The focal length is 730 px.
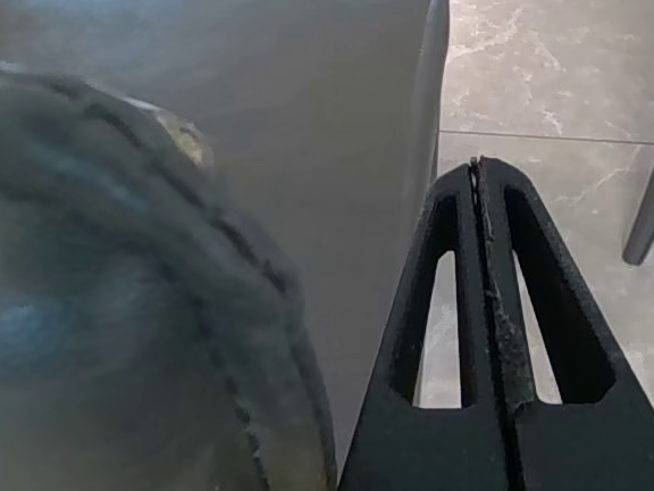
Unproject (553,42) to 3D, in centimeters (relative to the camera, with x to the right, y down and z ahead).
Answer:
(45.4, -40.7, 141.2)

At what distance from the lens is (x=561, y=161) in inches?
46.64

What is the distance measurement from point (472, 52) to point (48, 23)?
107.8 centimetres

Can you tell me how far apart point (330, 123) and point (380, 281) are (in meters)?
0.109

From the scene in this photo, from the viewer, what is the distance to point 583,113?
1.268 metres

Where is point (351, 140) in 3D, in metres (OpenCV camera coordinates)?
(0.013, -0.052, 0.363)

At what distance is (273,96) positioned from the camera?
1.271 ft

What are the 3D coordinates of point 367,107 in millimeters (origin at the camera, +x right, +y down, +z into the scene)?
(22, -72, 381)

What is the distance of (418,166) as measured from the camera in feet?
1.164

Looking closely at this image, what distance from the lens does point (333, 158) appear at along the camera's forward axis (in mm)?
355

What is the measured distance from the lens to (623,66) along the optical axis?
53.18 inches

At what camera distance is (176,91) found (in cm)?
39.7

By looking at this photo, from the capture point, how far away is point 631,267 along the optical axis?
1030 millimetres

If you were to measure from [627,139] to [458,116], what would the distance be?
29.8 centimetres

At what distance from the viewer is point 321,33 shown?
425 millimetres
